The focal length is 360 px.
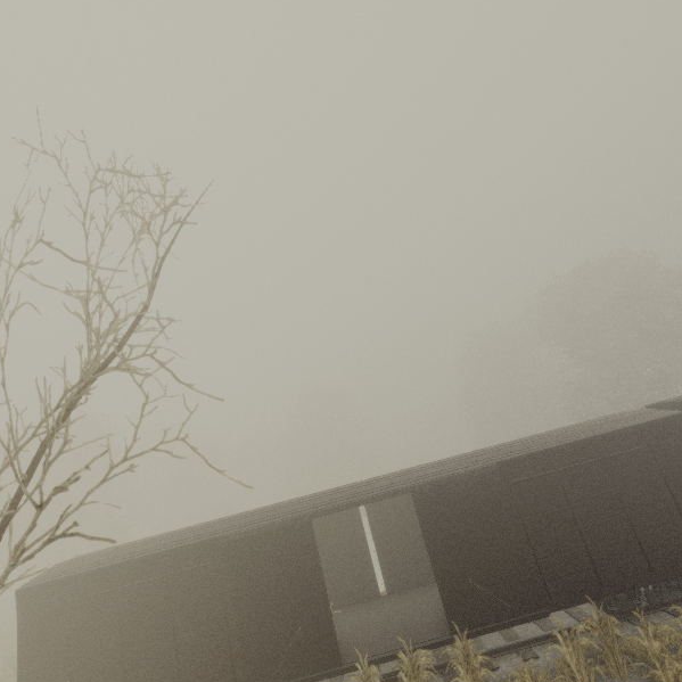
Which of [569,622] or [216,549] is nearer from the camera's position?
[216,549]

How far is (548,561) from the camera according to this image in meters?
9.19

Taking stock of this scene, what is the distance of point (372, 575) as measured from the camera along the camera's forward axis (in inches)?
478

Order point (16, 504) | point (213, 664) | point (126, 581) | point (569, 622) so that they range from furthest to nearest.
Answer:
point (569, 622), point (126, 581), point (213, 664), point (16, 504)

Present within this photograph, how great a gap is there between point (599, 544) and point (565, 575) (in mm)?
1201

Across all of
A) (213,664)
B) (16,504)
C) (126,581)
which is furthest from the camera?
(126,581)

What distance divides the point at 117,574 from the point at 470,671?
8.92m

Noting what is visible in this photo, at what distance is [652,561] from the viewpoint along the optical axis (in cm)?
913

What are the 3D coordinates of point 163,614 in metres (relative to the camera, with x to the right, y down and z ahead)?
(-4.53, 7.00, 9.07)

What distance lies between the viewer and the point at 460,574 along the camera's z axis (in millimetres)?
9138

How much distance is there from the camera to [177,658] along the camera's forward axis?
875 centimetres

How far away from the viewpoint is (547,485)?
31.9 ft

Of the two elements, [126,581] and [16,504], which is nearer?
[16,504]

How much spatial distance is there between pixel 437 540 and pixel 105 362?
886 centimetres

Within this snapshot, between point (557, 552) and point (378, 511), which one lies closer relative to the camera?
point (557, 552)

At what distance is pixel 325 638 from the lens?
8.81 m
